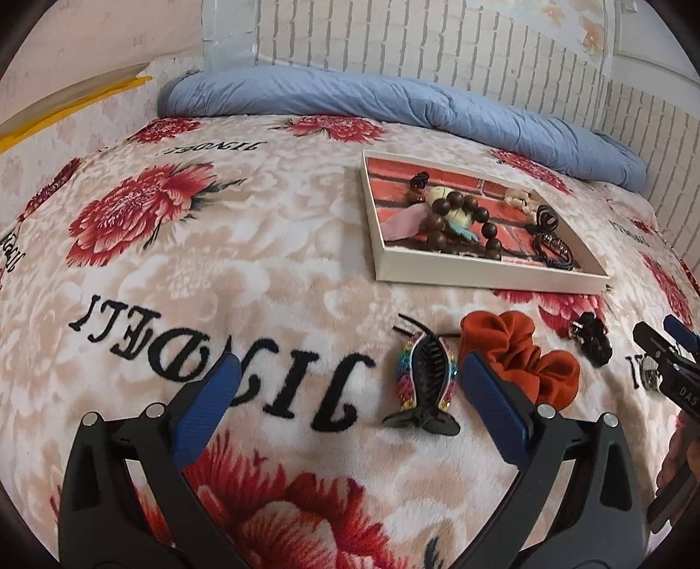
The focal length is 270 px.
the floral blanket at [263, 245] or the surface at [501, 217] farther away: surface at [501, 217]
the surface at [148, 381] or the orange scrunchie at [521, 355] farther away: orange scrunchie at [521, 355]
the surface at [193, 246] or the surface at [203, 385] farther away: surface at [193, 246]
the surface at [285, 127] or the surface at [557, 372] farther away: surface at [285, 127]
